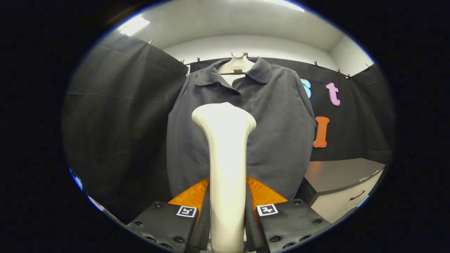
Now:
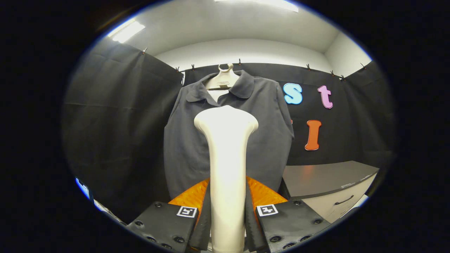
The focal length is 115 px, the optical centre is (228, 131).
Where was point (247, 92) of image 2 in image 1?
[265, 77]
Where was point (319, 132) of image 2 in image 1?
[327, 129]
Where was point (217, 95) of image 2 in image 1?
[232, 79]
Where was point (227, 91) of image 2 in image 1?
[243, 75]
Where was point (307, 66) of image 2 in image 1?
[314, 63]
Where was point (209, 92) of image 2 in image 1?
[222, 76]
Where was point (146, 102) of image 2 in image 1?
[148, 93]
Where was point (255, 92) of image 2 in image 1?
[273, 77]
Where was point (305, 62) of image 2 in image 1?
[312, 59]
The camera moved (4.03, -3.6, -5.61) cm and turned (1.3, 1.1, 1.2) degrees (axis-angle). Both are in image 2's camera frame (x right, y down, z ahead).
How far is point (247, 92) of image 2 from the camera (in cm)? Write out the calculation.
Match in image 1: (265, 77)
Lens distortion: too large to triangulate
Depth by eye ≈ 36.4 cm
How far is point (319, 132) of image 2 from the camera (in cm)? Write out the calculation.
Match in image 1: (327, 129)
Lens distortion: too large to triangulate
Depth by eye ≈ 89.3 cm
